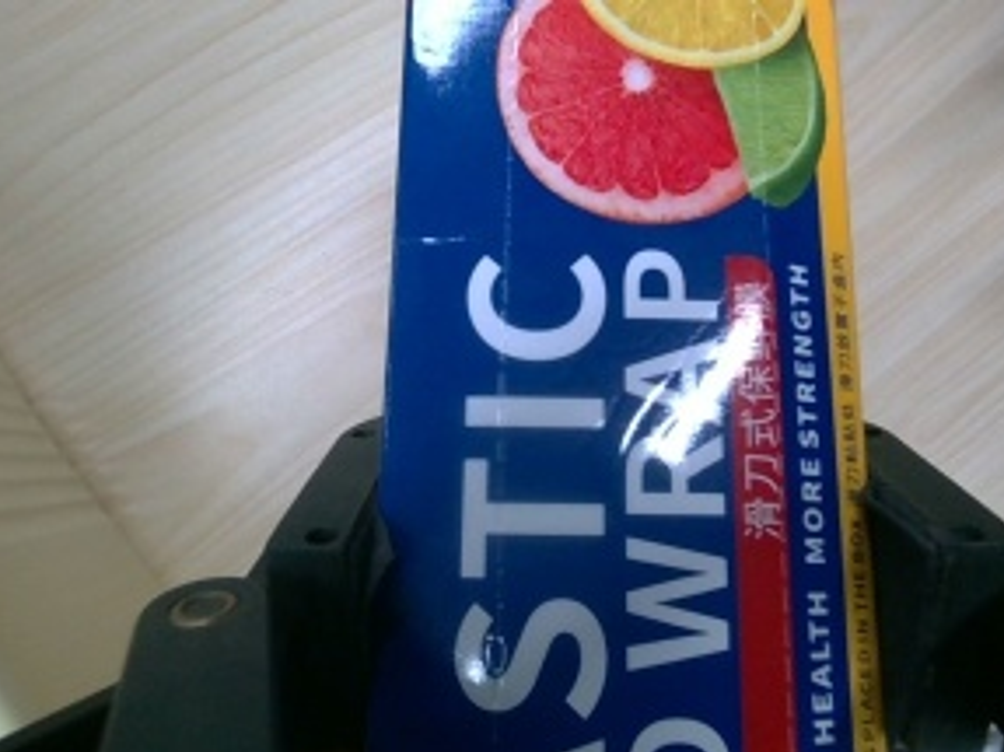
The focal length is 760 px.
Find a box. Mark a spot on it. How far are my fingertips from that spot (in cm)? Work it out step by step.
Where the fingertips would meet: at (596, 470), depth ≈ 11.4 cm
Box: at (627, 690), depth ≈ 7.8 cm
Forward = object depth − fingertip depth = 7.8 − 11.4 = -3.6 cm
Right of the fingertips ≈ 0.0 cm
Down from the fingertips ≈ 2.0 cm
Total distance = √(forward² + right² + down²) = √((-3.6)² + 0.0² + 2.0²) = 4.1 cm
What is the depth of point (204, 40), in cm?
28.2
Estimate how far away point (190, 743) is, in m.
0.05
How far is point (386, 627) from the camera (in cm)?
7.9
